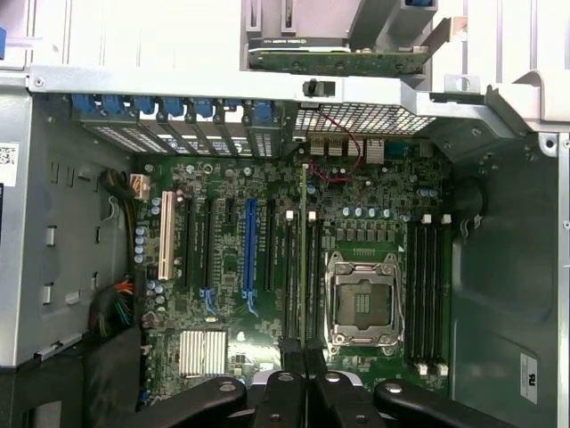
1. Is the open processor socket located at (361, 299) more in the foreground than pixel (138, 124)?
no
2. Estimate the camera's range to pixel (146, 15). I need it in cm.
37.9 cm
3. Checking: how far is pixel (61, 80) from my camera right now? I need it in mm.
206 mm
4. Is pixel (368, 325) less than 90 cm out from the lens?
yes
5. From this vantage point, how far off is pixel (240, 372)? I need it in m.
0.349 m
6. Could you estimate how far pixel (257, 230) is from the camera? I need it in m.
0.356 m
